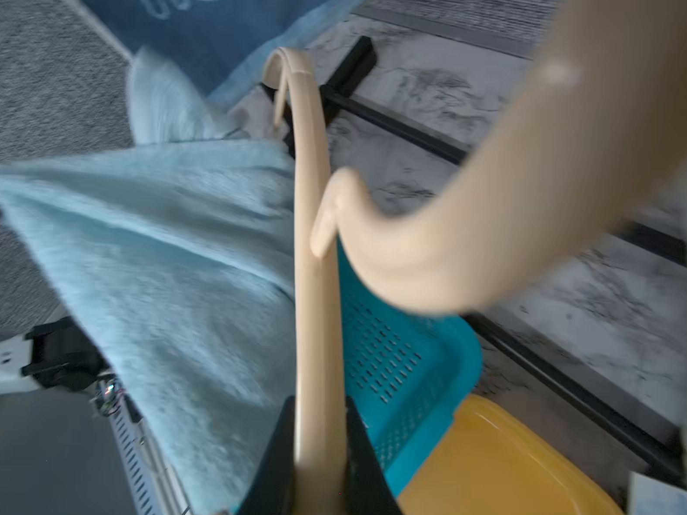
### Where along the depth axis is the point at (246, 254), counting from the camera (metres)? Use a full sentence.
In camera coordinates, the point at (246, 254) has a depth of 0.194 metres.

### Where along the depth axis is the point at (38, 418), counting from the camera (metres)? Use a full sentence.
In camera coordinates, the point at (38, 418) has a depth of 0.542 metres.

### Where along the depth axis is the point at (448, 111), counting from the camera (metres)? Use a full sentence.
In camera coordinates, the point at (448, 111) has a depth of 0.449 metres.

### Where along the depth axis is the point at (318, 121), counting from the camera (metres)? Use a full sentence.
In camera coordinates, the point at (318, 121) has a depth of 0.119 metres.

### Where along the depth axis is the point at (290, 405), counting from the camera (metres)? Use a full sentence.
In camera coordinates, the point at (290, 405) has a depth of 0.086 metres.

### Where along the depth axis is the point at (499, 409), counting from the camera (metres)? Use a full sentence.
In camera coordinates, the point at (499, 409) has a depth of 0.271 metres.

